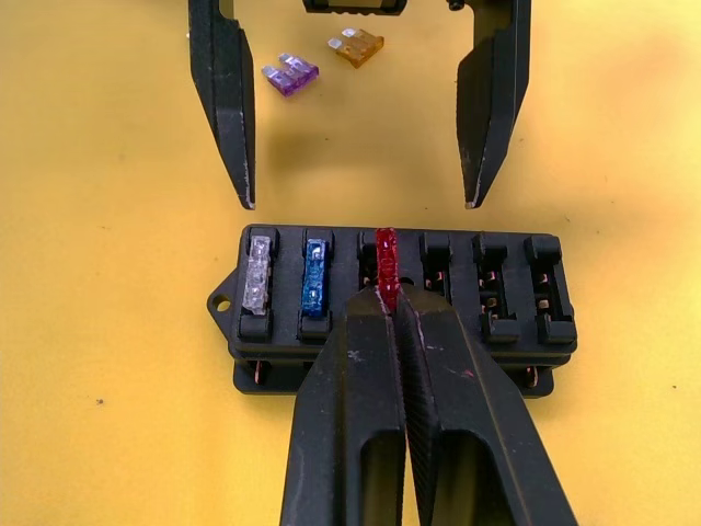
Q: Given 8 inches, is the blue fuse nearer the camera than that? Answer in JSON.
A: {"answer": true}
Q: Along the viewing direction, how far away is pixel (x=218, y=236)? In inches, please. Answer in JSON.
A: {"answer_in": 5.8}
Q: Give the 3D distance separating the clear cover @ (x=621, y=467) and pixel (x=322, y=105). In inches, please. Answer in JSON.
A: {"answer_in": null}
